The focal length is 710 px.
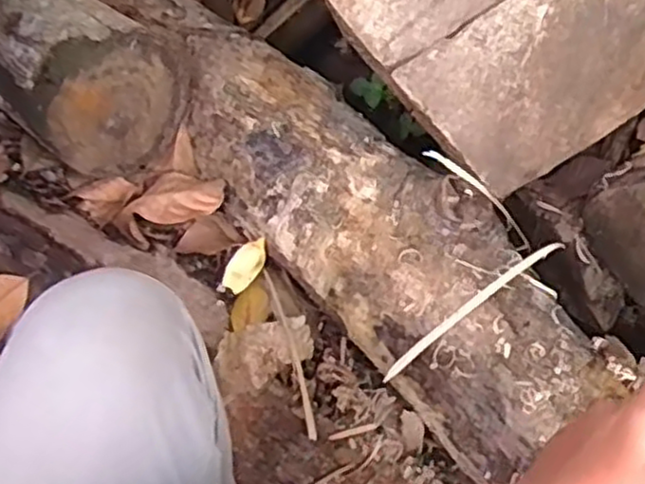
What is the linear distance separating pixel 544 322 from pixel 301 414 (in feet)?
0.89

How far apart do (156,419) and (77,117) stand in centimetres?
44.5

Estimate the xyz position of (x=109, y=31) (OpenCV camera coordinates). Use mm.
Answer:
(-230, -229, 782)

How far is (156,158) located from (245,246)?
16.8 centimetres

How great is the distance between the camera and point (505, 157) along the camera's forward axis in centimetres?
73.1

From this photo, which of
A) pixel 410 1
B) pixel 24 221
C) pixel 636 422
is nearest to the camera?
pixel 636 422

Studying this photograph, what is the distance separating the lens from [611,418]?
1.405ft

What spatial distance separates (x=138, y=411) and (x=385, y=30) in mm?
442

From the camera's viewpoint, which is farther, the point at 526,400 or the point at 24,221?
the point at 24,221

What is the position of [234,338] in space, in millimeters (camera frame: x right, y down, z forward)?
(-95, 106, 789)

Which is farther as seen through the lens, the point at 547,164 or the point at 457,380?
the point at 547,164

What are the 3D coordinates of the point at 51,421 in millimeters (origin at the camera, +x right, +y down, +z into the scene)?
(-164, 109, 442)

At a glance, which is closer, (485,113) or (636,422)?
(636,422)

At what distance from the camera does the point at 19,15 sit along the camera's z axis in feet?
2.69

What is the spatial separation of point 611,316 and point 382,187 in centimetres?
38.3

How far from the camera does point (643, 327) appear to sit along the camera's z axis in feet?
2.51

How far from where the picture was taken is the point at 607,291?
0.92m

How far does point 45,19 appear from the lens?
0.81 meters

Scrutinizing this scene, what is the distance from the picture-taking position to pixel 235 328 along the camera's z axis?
2.670ft

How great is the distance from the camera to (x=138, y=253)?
0.87m

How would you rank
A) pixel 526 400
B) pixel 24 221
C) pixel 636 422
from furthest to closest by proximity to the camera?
1. pixel 24 221
2. pixel 526 400
3. pixel 636 422

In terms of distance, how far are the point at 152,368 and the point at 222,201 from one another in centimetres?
42.9

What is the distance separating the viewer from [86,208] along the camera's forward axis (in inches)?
34.96
